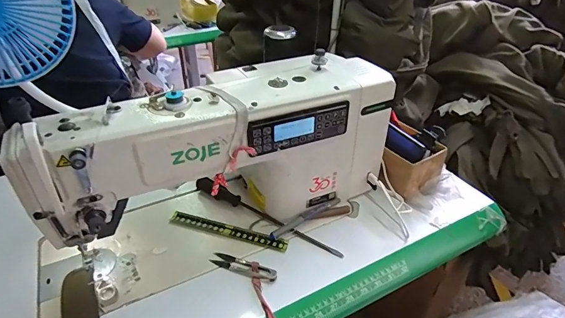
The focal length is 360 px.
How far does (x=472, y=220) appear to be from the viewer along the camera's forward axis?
0.608 m

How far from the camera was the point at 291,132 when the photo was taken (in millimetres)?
495

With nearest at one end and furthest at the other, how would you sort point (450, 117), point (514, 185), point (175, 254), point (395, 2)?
point (175, 254)
point (395, 2)
point (514, 185)
point (450, 117)

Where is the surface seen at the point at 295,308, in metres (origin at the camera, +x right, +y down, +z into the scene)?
(0.017, 0.197, 0.472)

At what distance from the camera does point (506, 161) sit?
2.982 feet

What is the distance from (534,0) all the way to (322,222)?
2.424 metres

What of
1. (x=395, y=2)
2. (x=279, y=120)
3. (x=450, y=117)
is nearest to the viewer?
(x=279, y=120)

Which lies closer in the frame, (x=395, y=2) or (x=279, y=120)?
(x=279, y=120)

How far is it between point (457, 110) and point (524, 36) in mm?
355

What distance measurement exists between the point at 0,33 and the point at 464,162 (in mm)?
900

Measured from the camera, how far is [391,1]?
0.772 m

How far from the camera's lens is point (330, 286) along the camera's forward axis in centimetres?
49.5

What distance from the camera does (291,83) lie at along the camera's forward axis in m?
0.512

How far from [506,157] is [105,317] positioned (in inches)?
36.92

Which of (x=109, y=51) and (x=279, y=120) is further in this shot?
(x=109, y=51)

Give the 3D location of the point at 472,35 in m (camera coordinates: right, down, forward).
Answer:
(0.562, -0.365, 1.068)

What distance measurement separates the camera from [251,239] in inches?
22.26

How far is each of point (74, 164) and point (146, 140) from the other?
0.077 m

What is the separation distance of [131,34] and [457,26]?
1.022 metres

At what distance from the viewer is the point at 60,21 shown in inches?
16.40

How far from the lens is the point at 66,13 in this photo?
0.409 m

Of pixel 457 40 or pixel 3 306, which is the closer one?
pixel 3 306

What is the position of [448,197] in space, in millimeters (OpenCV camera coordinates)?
(300, 70, 651)
